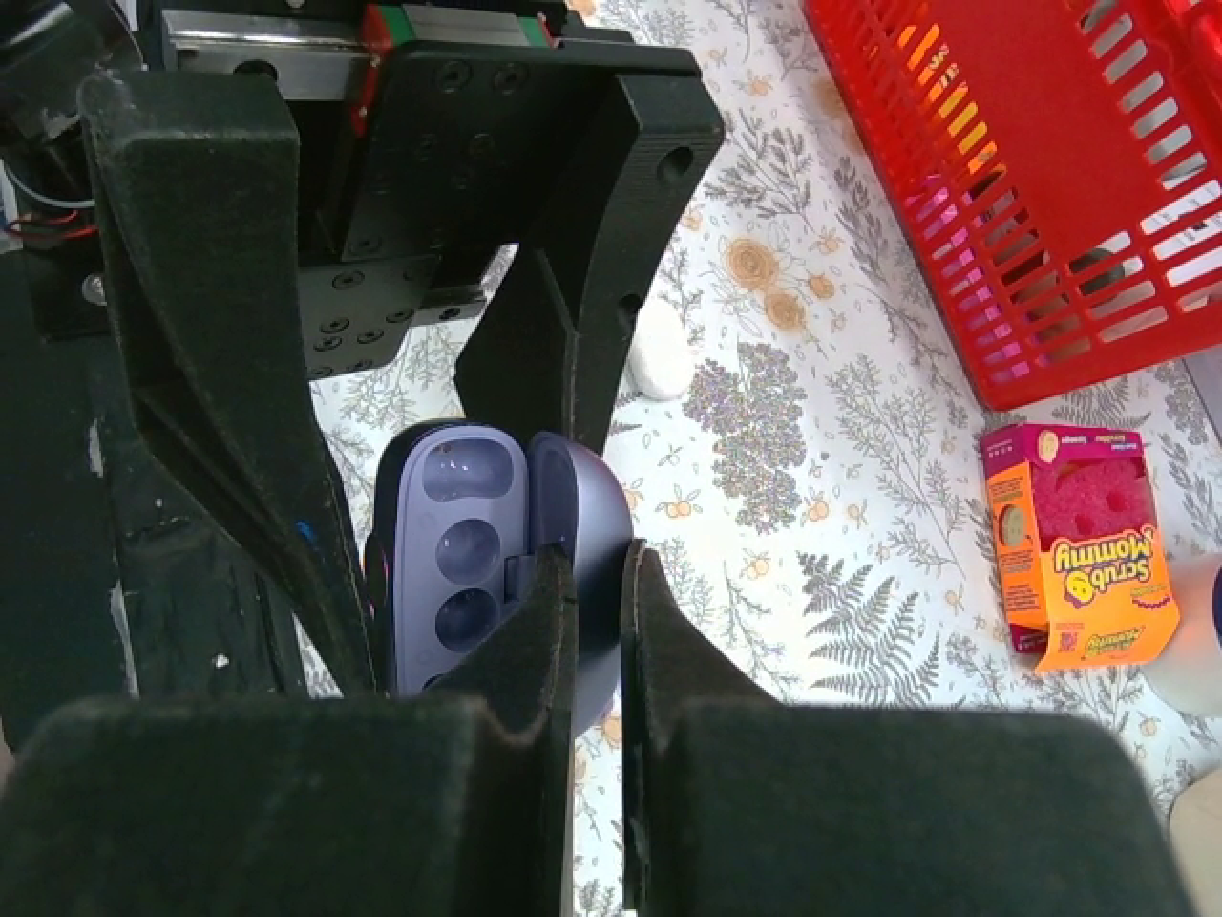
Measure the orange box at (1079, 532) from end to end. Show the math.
Real span ≈ 15.9 cm
Opposite edges: (1065, 426), (1098, 664)
Span in pixels = √((1098 − 1065)² + (664 − 426)²) = 240 px
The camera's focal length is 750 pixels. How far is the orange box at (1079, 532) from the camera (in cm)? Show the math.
Depth = focal length × real span ÷ span in pixels = 750 × 15.9 ÷ 240 = 49.7 cm
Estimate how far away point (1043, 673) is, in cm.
50.3
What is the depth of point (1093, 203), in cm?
41.6
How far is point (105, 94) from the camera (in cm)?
8.5
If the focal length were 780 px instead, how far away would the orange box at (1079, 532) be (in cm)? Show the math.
Depth = focal length × real span ÷ span in pixels = 780 × 15.9 ÷ 240 = 51.7 cm
